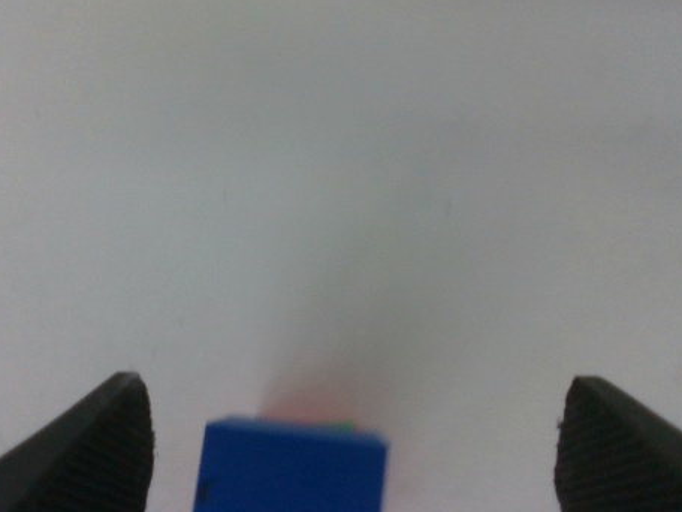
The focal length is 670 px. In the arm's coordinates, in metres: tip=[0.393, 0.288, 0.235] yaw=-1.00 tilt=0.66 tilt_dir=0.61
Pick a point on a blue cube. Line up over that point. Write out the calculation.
Blue cube: pixel (292, 463)
Where the gripper would land: (344, 443)
Offset right in the picture ≈ -0.016 m
Offset up in the picture ≈ -0.005 m
Picture right, in the arm's axes = (cos(yaw), sin(yaw)) = (cos(-1.00), sin(-1.00)) = (0.540, -0.841)
Picture up, in the arm's axes = (-sin(yaw), cos(yaw)) = (0.841, 0.540)
Move = offset right * picture right + offset up * picture up = -0.016 * (0.540, -0.841) + (-0.005) * (0.841, 0.540) = (-0.013, 0.011) m
Goal = tip + move = (0.393, 0.288) + (-0.013, 0.011) = (0.380, 0.299) m
Length of the move = sqrt((-0.013)^2 + 0.011^2) = 0.017 m
Lined up before moving (within 0.02 m)? 0.017 < 0.02, so yes
